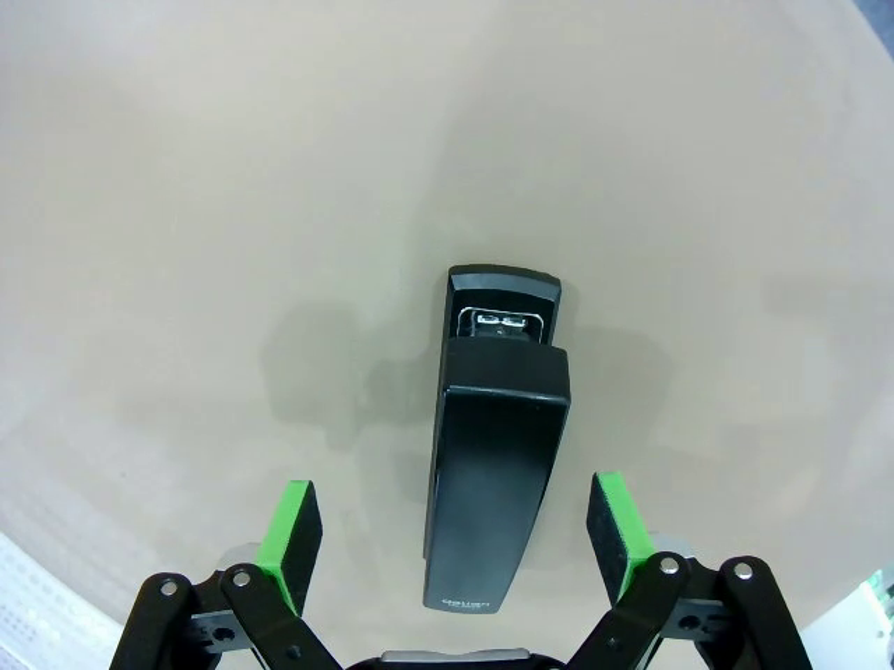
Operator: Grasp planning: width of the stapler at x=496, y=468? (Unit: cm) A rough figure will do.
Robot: For the stapler at x=496, y=468, the width is 3 cm.
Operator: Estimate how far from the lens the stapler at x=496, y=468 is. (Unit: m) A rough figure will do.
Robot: The distance between the lens and the stapler at x=496, y=468 is 0.12 m.
